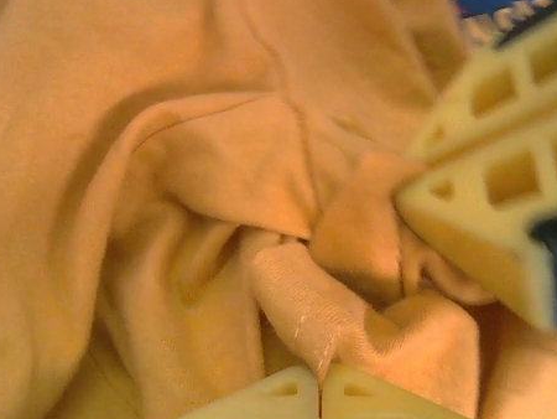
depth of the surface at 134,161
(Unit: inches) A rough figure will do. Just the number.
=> 5
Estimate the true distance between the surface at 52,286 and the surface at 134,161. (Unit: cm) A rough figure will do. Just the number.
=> 3
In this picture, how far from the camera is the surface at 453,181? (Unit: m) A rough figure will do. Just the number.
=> 0.09
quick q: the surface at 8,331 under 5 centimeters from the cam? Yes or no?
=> No
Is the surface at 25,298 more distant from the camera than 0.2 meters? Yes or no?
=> No
